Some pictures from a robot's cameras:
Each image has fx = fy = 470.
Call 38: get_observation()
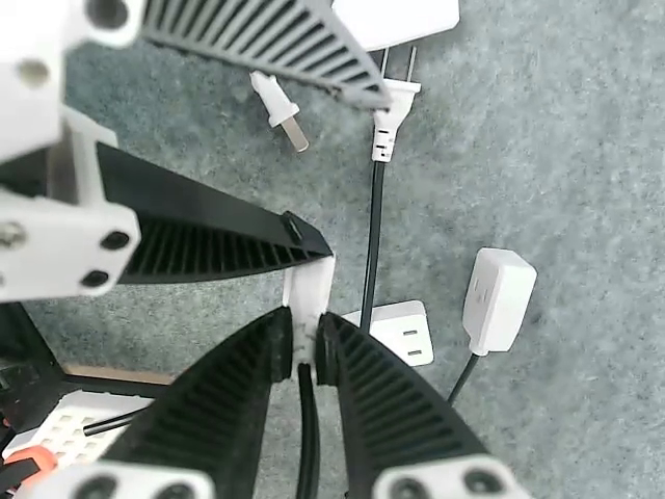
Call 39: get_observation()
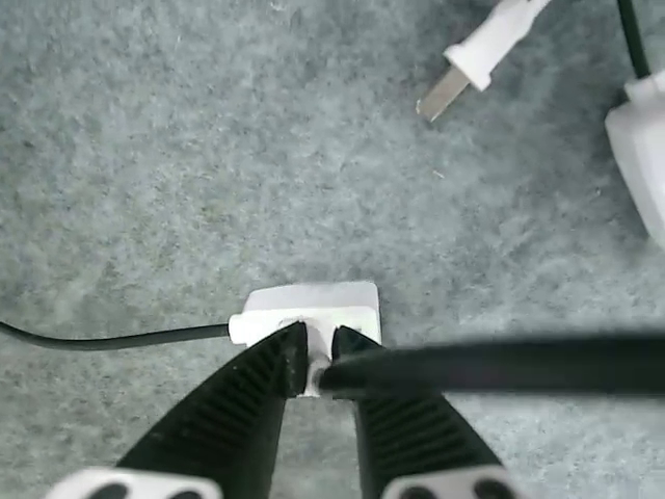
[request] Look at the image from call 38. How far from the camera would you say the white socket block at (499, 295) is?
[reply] 23.3 cm
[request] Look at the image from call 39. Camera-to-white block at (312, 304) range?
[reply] 15.2 cm
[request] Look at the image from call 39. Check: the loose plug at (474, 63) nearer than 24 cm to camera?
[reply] yep
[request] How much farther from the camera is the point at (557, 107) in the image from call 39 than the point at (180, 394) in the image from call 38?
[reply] 5.8 cm
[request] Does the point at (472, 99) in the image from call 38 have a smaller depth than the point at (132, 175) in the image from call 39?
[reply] nope
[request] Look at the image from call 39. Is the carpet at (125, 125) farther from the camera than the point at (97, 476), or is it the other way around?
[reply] the carpet at (125, 125)
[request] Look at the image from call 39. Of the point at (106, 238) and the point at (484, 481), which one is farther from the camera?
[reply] the point at (106, 238)
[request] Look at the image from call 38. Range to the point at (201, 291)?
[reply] 24.3 cm
